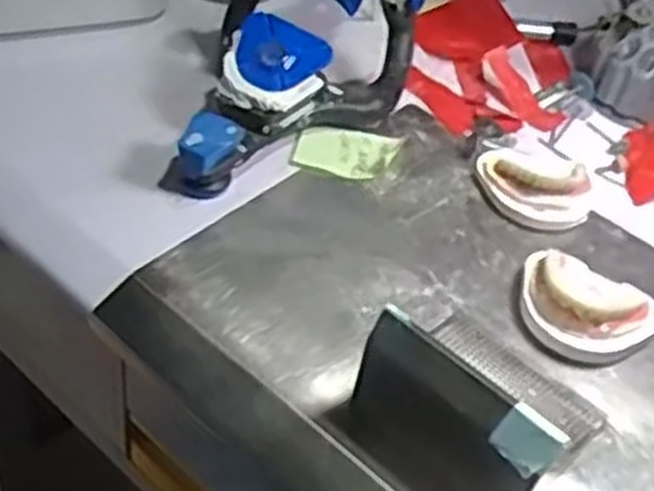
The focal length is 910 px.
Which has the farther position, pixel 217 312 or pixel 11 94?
pixel 11 94

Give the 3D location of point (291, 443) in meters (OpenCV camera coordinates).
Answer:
(-0.019, 0.101, 0.465)

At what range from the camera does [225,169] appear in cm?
57.0

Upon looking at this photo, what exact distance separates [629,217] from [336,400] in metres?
0.255

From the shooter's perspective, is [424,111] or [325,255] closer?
[325,255]

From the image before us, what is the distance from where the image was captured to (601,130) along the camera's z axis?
26.67 inches

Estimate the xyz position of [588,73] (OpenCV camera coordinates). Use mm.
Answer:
(195, -129, 695)

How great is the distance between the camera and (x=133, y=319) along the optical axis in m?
0.509

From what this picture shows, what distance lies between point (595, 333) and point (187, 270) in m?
0.230

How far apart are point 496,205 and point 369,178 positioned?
8.4 cm

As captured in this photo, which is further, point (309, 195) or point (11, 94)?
point (11, 94)

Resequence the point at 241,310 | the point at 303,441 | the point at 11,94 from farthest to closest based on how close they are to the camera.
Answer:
the point at 11,94, the point at 241,310, the point at 303,441

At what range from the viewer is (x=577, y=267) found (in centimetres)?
55.0

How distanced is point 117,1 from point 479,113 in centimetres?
28.1

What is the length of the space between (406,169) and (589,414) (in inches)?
8.17

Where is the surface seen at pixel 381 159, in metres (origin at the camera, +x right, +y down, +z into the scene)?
(0.036, -0.058, 0.617)

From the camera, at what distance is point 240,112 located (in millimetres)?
584

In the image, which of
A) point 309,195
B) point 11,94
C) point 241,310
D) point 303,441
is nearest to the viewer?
point 303,441

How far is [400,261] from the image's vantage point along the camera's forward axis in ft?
1.820

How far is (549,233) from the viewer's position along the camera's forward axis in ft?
1.924

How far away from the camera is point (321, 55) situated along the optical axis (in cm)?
58.7

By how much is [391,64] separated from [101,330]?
26.8 centimetres

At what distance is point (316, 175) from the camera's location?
60.5cm
